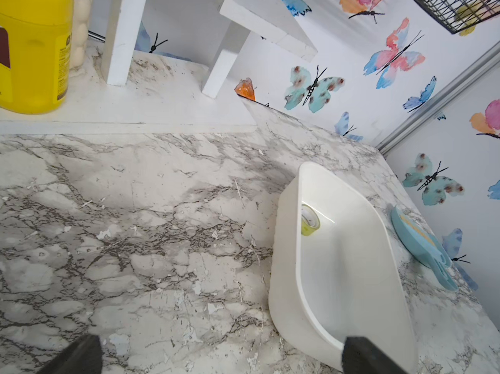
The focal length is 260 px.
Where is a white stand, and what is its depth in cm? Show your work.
Position in the image: (119, 23)
Endpoints: (108, 20), (139, 27)
Apparent size = √((139 − 108)² + (27 − 20)²) = 32 px
True size ≈ 3.2 cm
Distance from the camera = focal length × true size / apparent size = 260 × 3.2 / 32 = 26.0 cm
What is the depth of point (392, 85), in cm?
63.3
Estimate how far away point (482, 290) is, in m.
0.601
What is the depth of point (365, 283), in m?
0.343
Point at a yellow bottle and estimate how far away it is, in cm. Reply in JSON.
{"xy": [16, 2], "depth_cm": 17.4}
